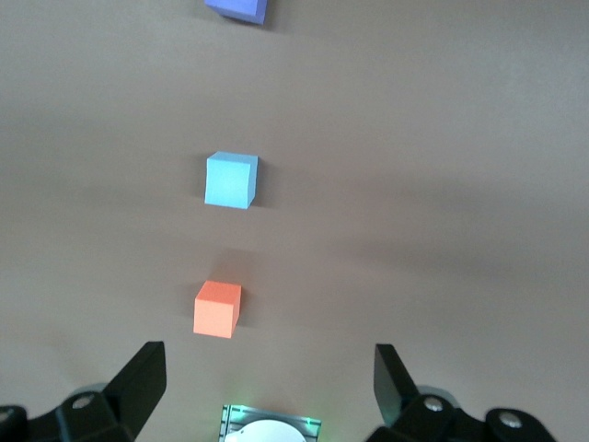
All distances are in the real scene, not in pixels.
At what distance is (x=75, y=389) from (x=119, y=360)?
0.129m

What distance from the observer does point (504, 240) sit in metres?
0.544

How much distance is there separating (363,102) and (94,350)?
64.6 cm

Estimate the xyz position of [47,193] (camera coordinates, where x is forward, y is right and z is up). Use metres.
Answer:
(0.555, -0.392, 0.045)

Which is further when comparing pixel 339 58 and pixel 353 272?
pixel 353 272

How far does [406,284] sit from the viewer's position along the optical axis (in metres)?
0.579

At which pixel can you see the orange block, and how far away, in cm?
(218, 309), 54.6 cm

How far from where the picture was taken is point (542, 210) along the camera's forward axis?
0.524 m

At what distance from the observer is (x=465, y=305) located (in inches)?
23.11

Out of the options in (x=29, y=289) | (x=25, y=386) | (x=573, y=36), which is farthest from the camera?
(x=25, y=386)

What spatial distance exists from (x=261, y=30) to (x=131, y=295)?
47.3cm

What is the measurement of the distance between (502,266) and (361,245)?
0.227 m

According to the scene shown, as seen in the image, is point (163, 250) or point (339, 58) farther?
point (163, 250)

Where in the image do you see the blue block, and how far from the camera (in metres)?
(229,179), 0.469 metres

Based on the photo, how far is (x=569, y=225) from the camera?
0.529 metres

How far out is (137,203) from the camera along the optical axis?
0.554 metres

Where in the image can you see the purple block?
(237, 7)

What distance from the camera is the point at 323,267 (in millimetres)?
577

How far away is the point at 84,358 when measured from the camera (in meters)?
0.671

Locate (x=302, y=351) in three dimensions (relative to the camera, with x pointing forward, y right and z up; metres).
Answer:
(0.638, 0.010, -0.231)
